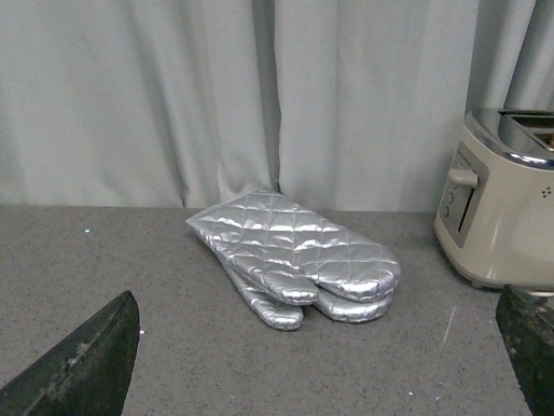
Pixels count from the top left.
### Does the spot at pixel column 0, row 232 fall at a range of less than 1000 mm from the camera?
yep

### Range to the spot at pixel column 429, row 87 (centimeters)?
59.1

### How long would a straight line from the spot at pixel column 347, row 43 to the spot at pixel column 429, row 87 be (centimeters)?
12.8

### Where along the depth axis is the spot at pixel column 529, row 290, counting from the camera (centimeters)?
52.8

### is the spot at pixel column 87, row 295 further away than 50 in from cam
nope

